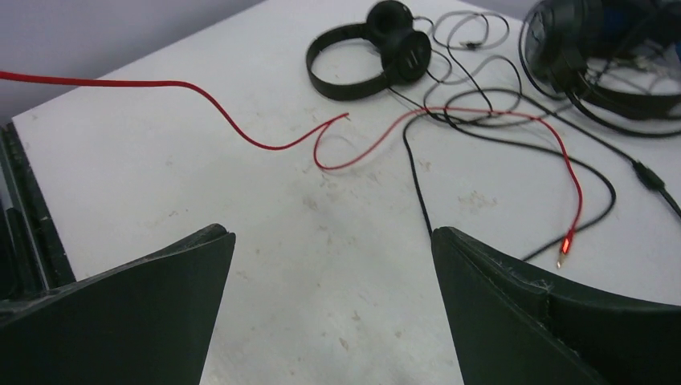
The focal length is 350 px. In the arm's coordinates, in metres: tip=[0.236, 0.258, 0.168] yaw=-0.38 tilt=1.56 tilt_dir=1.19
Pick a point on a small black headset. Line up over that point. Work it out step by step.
Small black headset: at (564, 36)
Going straight down, the gripper lands at: (356, 346)
Offset right in the picture: about 0.256 m
Offset up in the picture: about 0.310 m
Picture right, in the arm's axes = (cos(yaw), sin(yaw)) = (cos(-0.38), sin(-0.38)) = (0.929, -0.371)
Picture up, in the arm's axes = (-sin(yaw), cos(yaw)) = (0.371, 0.929)
Move = offset right * picture right + offset up * picture up = 0.256 * (0.929, -0.371) + 0.310 * (0.371, 0.929) = (0.353, 0.193) m
Goal = tip + move = (0.236, 0.258) + (0.353, 0.193) = (0.589, 0.451) m
Distance to move = sqrt(0.353^2 + 0.193^2) = 0.402 m
Lined up already (within 0.02 m)? 0.402 >= 0.02, so no
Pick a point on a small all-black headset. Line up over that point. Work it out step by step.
Small all-black headset: at (403, 43)
Going straight down, the gripper lands at: (356, 346)
Offset right in the picture: about 0.077 m
Offset up in the picture: about 0.346 m
Picture right, in the arm's axes = (cos(yaw), sin(yaw)) = (cos(-0.38), sin(-0.38)) = (0.929, -0.371)
Picture up, in the arm's axes = (-sin(yaw), cos(yaw)) = (0.371, 0.929)
Move = offset right * picture right + offset up * picture up = 0.077 * (0.929, -0.371) + 0.346 * (0.371, 0.929) = (0.200, 0.293) m
Goal = tip + move = (0.236, 0.258) + (0.200, 0.293) = (0.436, 0.551) m
Distance to move = sqrt(0.200^2 + 0.293^2) = 0.355 m
Lined up already (within 0.02 m)? 0.355 >= 0.02, so no
